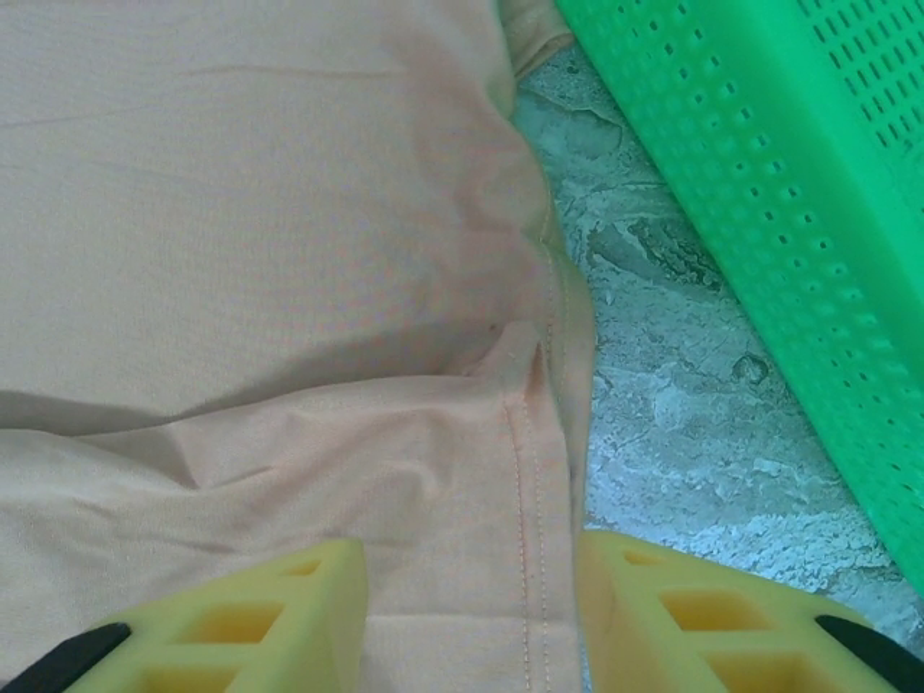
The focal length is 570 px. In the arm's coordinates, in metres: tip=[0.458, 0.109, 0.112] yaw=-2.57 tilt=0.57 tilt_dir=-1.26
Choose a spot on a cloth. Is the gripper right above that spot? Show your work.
Cloth: pixel (296, 318)
Spot straight below the gripper: (421, 485)
Gap right in the image ≈ -0.040 m
Gap up in the image ≈ 0.054 m
Image right, in the arm's axes = (cos(yaw), sin(yaw)) = (cos(-2.57), sin(-2.57)) = (-0.841, -0.541)
Image up, in the arm's axes = (-sin(yaw), cos(yaw)) = (0.541, -0.841)
Move = gap right * image right + gap up * image up = -0.040 * (-0.841, -0.541) + 0.054 * (0.541, -0.841) = (0.063, -0.024) m
Target = tip + move = (0.458, 0.109) + (0.063, -0.024) = (0.521, 0.085) m
Distance to move = sqrt(0.063^2 + (-0.024)^2) = 0.067 m
Lined up (within 0.02 m)? 0.067 >= 0.02, so no
